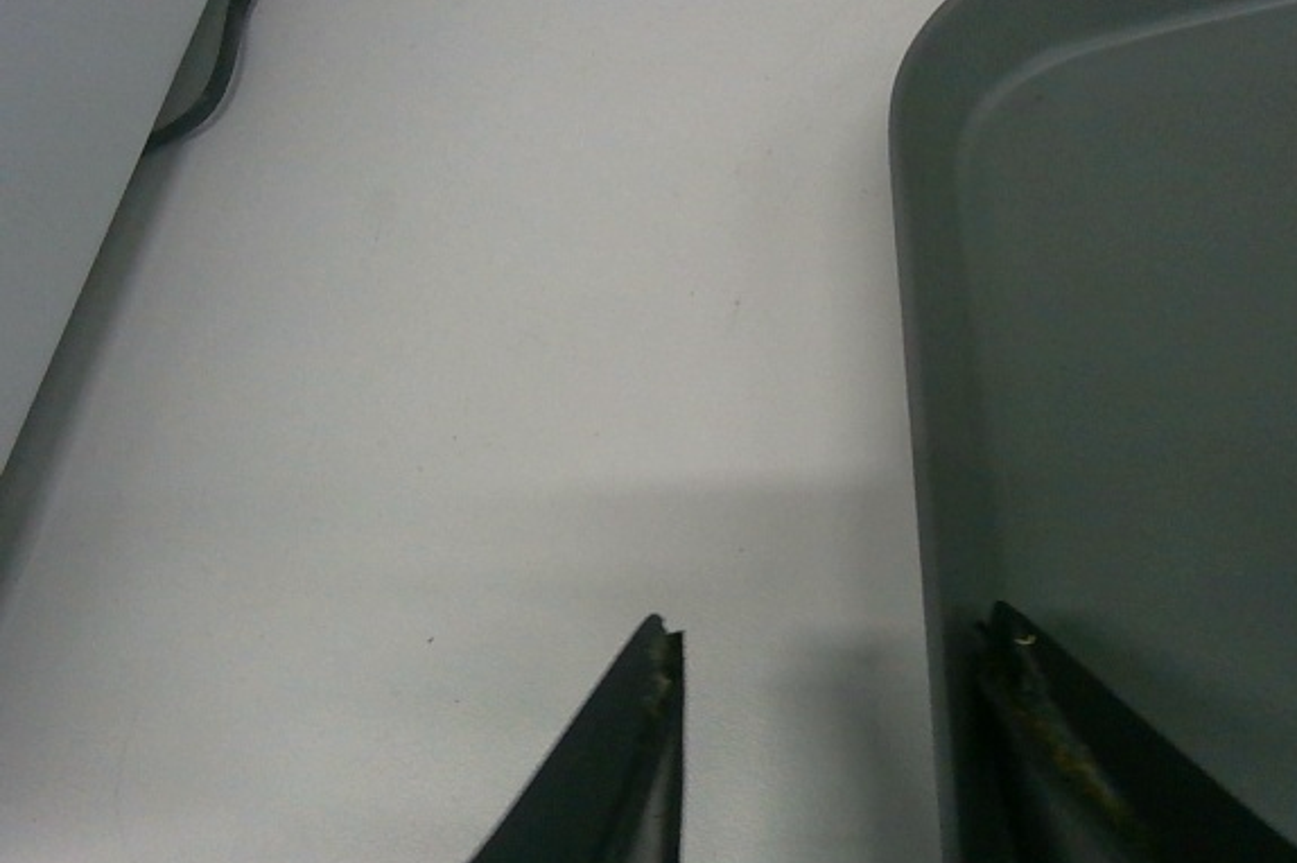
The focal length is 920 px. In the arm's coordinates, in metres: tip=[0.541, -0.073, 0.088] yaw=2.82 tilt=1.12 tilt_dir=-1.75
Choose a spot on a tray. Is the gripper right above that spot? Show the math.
Tray: at (1167, 129)
Going straight down, the gripper lands at: (863, 696)
Gap right in the picture ≈ 0.056 m
Gap up in the picture ≈ 0.073 m
Picture right, in the arm's axes = (cos(yaw), sin(yaw)) = (cos(2.82), sin(2.82)) = (-0.949, 0.316)
Picture up, in the arm's axes = (-sin(yaw), cos(yaw)) = (-0.316, -0.949)
Move = gap right × picture right + gap up × picture up = 0.056 × (-0.949, 0.316) + 0.073 × (-0.316, -0.949) = (-0.076, -0.052) m
Goal = tip + move = (0.541, -0.073) + (-0.076, -0.052) = (0.465, -0.125) m
Distance to move = √((-0.076)² + (-0.052)²) = 0.092 m
Lined up (within 0.02 m)? 0.092 ≥ 0.02, so no
